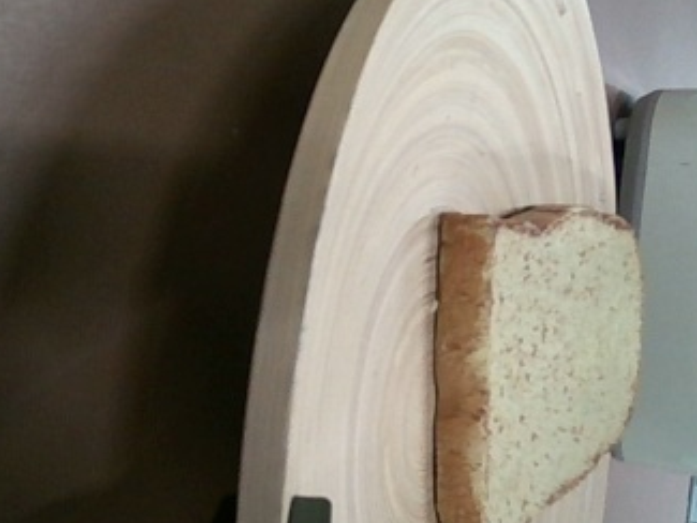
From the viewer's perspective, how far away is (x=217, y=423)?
0.197 meters

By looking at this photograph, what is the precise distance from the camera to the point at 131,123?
0.163 meters

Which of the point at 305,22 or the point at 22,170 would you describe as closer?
the point at 22,170

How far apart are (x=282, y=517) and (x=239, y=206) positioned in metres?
0.087

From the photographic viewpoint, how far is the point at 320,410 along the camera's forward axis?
0.193 meters

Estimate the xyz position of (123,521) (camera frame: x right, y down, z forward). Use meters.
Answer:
(-0.047, 0.054, 0.171)

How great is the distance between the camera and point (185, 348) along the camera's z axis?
0.603ft

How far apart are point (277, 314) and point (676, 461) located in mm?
474

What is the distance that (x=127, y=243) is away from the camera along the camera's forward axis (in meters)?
0.165

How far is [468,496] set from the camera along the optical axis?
252 mm

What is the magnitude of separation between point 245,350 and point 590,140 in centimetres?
19.1

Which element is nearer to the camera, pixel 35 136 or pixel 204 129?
pixel 35 136

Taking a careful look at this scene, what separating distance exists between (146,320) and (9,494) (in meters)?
0.044

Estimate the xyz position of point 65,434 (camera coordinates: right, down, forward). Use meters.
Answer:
(-0.053, 0.033, 0.155)

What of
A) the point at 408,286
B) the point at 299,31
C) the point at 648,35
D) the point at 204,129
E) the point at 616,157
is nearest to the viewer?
the point at 204,129

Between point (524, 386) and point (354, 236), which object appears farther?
point (524, 386)

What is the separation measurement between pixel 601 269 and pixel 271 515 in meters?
0.219

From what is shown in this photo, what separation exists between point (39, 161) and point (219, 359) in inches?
2.73

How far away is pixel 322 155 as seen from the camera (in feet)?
0.483

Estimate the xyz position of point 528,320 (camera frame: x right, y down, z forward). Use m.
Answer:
(0.057, 0.019, 0.265)

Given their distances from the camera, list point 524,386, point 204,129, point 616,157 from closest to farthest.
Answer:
point 204,129 < point 524,386 < point 616,157

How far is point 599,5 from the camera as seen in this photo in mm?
476

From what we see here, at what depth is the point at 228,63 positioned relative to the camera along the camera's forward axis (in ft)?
0.618
